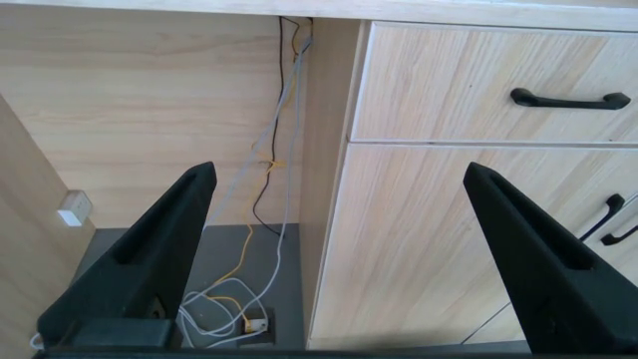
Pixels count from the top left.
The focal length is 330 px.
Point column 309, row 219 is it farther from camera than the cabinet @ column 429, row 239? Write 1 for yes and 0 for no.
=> 1
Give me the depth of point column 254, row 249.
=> Roughly 112.5 cm.
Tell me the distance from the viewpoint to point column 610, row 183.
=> Roughly 45.1 cm.
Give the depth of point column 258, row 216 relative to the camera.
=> 117.2 cm from the camera.
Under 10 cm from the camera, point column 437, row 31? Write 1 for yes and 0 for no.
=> 0
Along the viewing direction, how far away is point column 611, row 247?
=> Point column 611, row 247 sits about 59.0 cm away.
